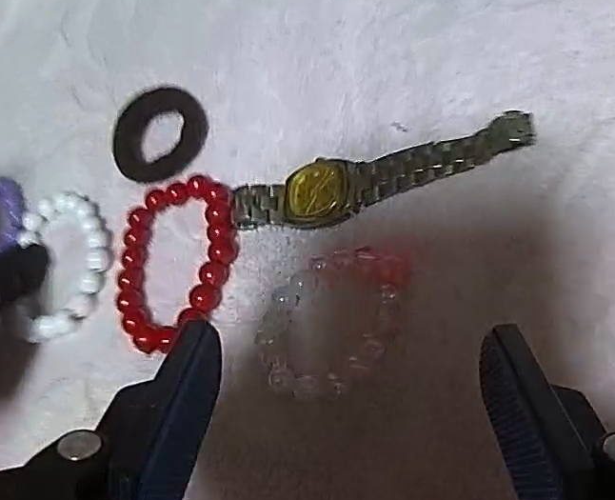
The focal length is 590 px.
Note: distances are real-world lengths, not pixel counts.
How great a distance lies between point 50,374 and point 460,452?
0.497 ft

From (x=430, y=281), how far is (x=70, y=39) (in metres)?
0.302

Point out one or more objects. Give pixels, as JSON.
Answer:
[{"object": "clear bracelet", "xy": [372, 270]}]

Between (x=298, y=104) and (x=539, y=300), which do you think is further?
(x=298, y=104)

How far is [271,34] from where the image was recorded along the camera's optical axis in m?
0.246

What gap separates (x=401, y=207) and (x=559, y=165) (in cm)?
4.9

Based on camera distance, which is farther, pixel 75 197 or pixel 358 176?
pixel 75 197

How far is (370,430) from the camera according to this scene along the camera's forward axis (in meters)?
0.148

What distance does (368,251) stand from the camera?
0.174 meters

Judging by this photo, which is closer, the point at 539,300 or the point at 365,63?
the point at 539,300

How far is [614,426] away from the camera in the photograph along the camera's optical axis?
12.0 centimetres

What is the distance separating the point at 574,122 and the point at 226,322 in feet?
0.408

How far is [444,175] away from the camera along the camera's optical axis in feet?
0.574

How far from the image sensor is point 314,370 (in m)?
0.163

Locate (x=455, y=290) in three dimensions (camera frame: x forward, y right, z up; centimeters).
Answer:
(15.6, 4.0, -1.1)

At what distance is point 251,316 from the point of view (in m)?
0.181

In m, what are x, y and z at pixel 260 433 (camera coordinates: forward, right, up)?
(0.160, -0.014, -0.052)

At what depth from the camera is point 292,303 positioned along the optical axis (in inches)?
6.99
